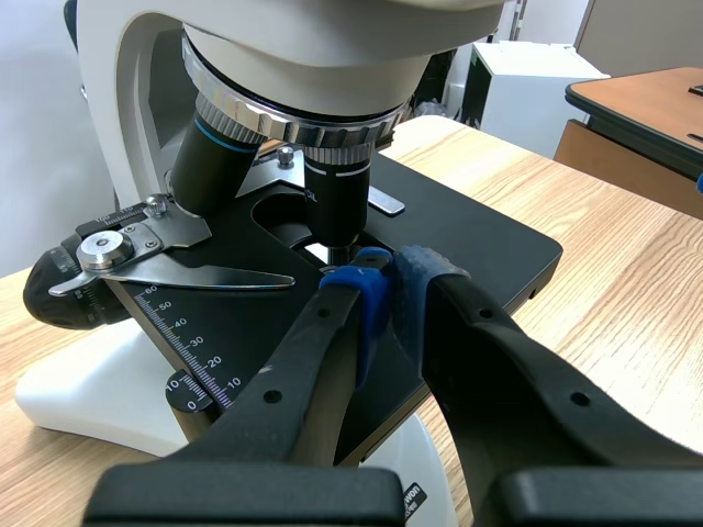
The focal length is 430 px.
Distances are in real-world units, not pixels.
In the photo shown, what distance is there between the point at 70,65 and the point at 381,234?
1.380 meters

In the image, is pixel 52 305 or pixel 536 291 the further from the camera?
pixel 52 305

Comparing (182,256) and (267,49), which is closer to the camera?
(267,49)

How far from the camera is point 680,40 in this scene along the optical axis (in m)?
1.751

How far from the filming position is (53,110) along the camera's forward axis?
3.837ft

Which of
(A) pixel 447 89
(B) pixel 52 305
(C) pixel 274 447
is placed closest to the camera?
(C) pixel 274 447

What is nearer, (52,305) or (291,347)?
(291,347)

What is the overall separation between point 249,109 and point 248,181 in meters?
0.090

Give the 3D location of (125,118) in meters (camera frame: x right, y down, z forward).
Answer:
(-0.095, -0.064, 0.178)

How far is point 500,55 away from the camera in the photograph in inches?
68.83

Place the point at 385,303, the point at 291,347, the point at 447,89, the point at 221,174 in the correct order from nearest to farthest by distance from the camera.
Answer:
the point at 291,347, the point at 385,303, the point at 221,174, the point at 447,89

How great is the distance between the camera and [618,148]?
828mm

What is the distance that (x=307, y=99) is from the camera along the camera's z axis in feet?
0.353

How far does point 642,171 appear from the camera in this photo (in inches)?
31.30

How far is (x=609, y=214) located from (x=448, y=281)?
0.512 m

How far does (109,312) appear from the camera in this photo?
221mm

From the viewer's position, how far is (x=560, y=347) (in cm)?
36.6

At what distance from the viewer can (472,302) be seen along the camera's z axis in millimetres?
96

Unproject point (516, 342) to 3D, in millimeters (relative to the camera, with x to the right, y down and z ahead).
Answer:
(30, 13, 81)

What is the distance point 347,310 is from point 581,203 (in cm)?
53.6

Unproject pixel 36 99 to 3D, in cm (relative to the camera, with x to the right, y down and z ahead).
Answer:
(-84.4, -45.7, 113.3)

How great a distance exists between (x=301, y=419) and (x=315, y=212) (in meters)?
0.095

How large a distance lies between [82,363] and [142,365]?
4.1 cm
